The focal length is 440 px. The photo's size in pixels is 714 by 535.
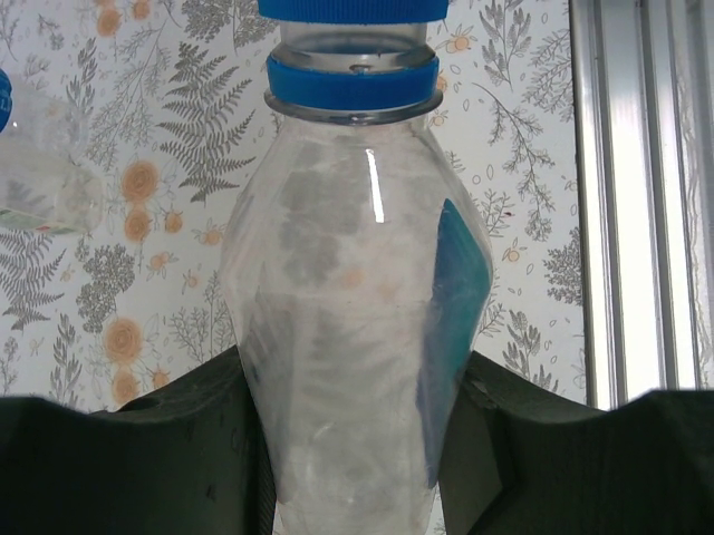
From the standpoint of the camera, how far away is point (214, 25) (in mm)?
401

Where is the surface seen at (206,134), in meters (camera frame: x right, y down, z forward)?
(-0.131, -0.121, 0.391)

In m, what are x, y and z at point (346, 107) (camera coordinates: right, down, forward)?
(-0.001, -0.024, 0.066)

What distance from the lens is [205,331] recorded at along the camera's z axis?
1.216ft

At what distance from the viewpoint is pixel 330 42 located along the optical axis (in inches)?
2.42

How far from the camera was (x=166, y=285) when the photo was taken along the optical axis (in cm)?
38.6

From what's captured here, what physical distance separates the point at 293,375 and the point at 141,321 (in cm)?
35.5

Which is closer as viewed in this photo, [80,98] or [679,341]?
[679,341]

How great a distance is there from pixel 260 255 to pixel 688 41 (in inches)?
14.27

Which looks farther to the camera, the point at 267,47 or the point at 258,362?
the point at 267,47

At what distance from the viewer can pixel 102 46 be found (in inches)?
17.11

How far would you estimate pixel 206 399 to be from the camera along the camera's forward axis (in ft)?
0.245

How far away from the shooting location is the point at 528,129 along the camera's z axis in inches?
12.53

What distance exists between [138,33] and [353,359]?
1.549ft

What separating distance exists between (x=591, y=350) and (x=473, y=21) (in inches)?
10.26

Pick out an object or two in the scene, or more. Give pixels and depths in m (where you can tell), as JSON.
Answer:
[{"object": "blue collar ring", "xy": [351, 85]}, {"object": "blue label", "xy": [457, 323]}, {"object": "metal rail", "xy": [636, 201], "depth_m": 0.295}, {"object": "clear crinkled bottle", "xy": [346, 312]}]

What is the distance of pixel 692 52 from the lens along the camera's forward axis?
29.5 cm
